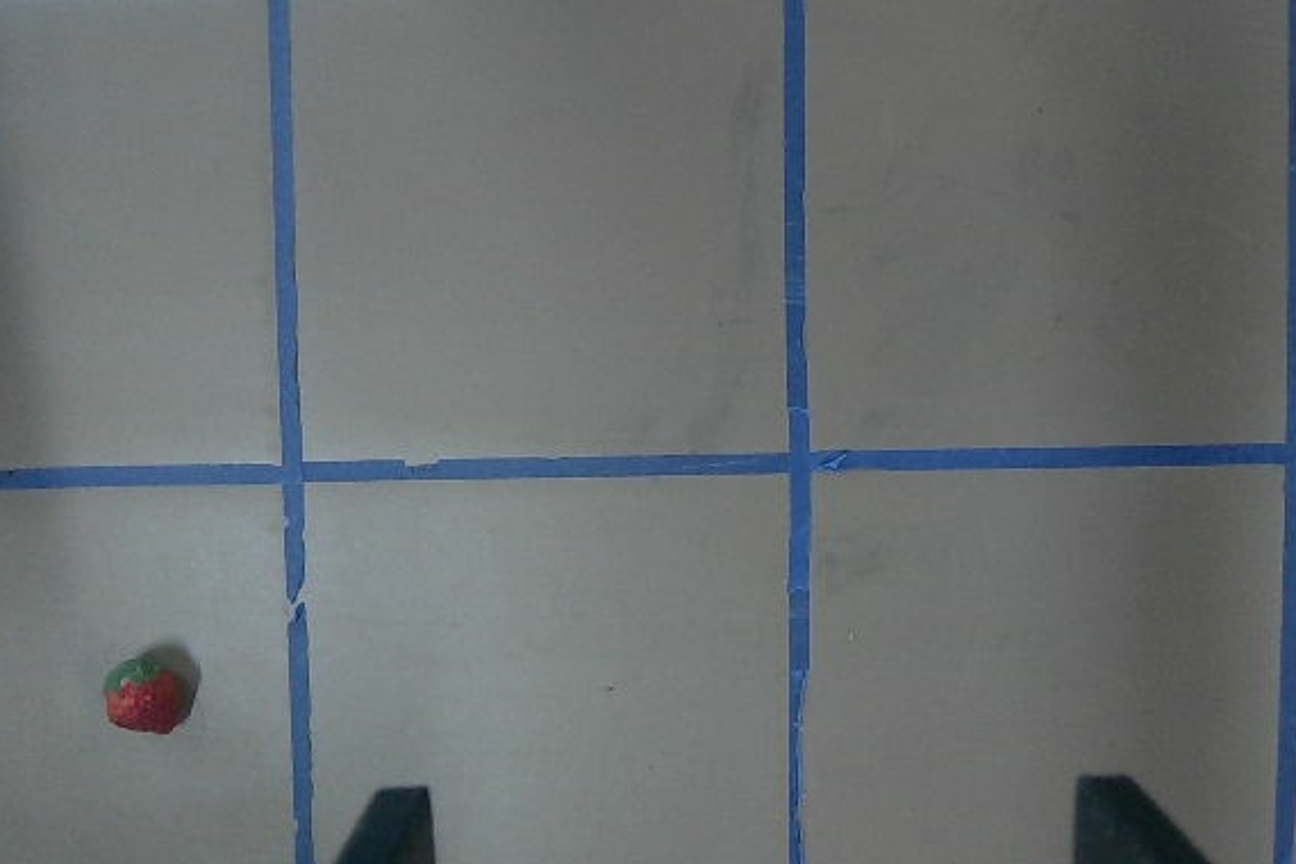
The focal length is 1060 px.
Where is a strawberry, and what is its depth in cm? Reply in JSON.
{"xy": [146, 696], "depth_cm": 48.6}
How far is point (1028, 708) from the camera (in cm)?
50.7
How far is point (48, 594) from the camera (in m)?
0.507
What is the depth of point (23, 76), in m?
0.492
